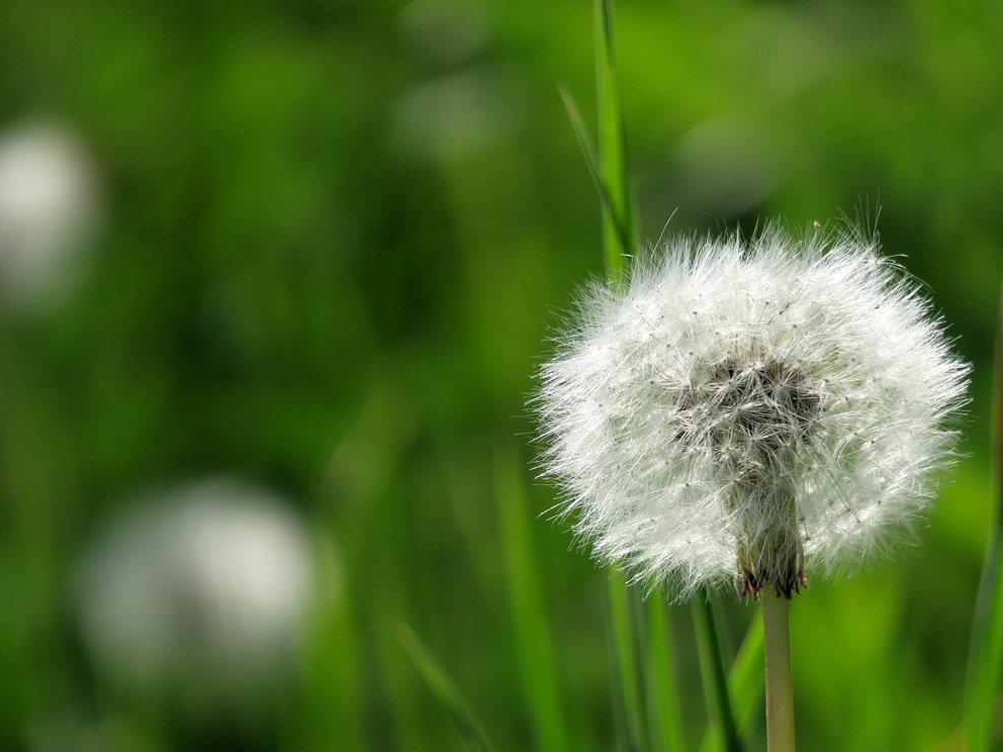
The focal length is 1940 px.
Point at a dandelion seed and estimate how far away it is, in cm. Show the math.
Location: (750, 411)
Opposite edges: (545, 462), (961, 361)
Size in pixels = √((961 - 545)² + (462 - 361)²) = 428 px
Real size ≈ 4.1 cm
Depth = focal length · real size / size in pixels = 1940 · 4.1 / 428 = 18.6 cm
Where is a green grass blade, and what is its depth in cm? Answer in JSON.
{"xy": [538, 659], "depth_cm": 24.5}
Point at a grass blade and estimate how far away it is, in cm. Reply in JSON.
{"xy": [991, 589], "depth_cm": 21.0}
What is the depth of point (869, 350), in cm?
18.8
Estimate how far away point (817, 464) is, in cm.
18.4
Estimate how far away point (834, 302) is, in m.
0.19
